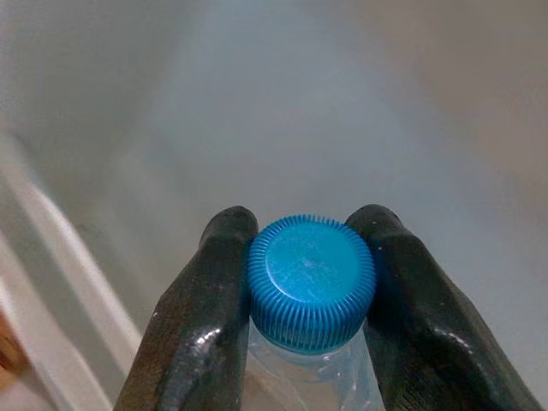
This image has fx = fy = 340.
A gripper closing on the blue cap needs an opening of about 3 centimeters.
